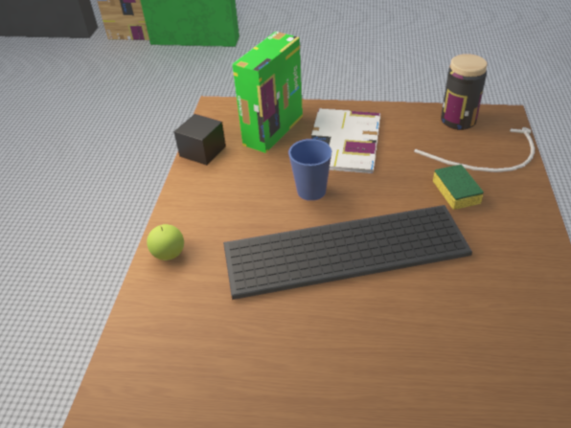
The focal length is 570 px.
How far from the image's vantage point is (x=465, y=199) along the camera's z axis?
108.2cm

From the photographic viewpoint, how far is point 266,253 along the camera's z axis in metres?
1.015

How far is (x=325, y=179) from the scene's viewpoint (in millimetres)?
1107

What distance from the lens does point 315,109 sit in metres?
1.379

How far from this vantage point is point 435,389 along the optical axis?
819mm

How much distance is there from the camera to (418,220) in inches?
41.54

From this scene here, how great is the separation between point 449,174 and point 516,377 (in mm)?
443

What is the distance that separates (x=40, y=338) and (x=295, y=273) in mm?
1063

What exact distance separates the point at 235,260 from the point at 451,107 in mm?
617

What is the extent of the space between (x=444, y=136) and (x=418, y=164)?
4.88 inches

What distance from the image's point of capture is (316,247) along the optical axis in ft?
3.342

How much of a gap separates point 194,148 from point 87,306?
2.670 ft

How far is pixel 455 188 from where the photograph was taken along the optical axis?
1.095 meters

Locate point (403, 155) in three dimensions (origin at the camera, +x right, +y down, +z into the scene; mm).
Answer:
(260, -128, 1230)

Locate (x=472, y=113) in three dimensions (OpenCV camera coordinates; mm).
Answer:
(422, -227, 1255)

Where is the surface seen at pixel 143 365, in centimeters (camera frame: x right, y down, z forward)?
(-21.8, 23.3, 88.0)

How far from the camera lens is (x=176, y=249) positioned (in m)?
1.010
